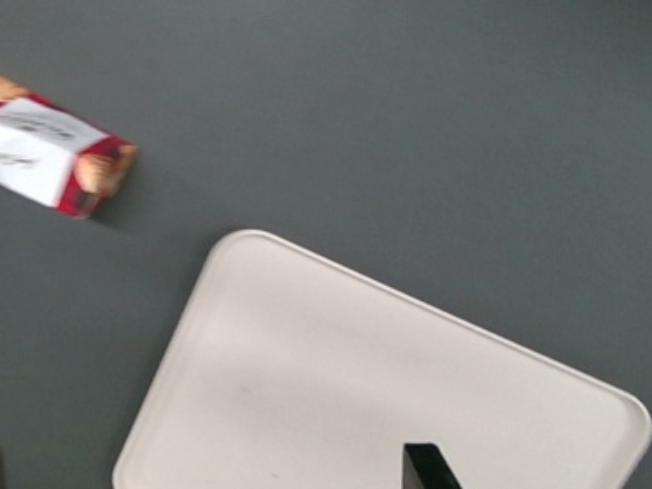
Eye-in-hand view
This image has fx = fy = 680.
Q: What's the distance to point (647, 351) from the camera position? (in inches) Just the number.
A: 22.0
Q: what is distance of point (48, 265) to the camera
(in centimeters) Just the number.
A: 50.8
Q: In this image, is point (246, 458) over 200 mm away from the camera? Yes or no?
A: Yes
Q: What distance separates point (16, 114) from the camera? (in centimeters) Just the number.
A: 43.8
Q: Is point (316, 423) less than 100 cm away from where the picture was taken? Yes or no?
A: Yes
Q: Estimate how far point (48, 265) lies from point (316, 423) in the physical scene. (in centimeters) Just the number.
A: 24.7
